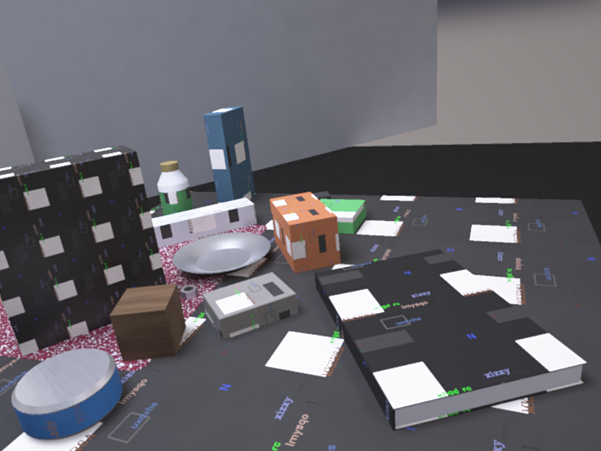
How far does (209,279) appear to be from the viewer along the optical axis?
0.632 m

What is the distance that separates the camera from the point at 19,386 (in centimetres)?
39.8

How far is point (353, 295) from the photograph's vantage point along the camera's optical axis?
0.516 m

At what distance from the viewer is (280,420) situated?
38.2 centimetres

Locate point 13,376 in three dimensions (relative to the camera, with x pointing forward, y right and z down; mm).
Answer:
(472, -292, 153)

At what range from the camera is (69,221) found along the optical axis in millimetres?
495

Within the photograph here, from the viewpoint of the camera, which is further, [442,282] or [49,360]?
[442,282]

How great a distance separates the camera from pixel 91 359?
425 millimetres

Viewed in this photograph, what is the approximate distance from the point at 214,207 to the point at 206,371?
1.297ft

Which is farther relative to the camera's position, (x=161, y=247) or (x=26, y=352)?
(x=161, y=247)

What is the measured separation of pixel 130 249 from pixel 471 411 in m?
0.390

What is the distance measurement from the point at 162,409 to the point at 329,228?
1.005 ft

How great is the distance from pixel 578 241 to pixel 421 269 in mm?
242

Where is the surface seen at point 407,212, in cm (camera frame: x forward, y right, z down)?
(79.6, 18.1, -2.1)

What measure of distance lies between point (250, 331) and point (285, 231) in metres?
0.169

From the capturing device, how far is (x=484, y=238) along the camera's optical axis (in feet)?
2.204

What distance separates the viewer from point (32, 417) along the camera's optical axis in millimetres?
372

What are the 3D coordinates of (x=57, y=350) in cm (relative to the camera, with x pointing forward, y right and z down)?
(50.8, -26.5, 13.6)

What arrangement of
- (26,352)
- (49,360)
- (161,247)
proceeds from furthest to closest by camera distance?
(161,247), (26,352), (49,360)

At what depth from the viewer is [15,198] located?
18.17 inches

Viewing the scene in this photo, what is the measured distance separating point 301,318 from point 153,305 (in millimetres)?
160

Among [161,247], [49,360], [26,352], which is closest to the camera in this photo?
[49,360]
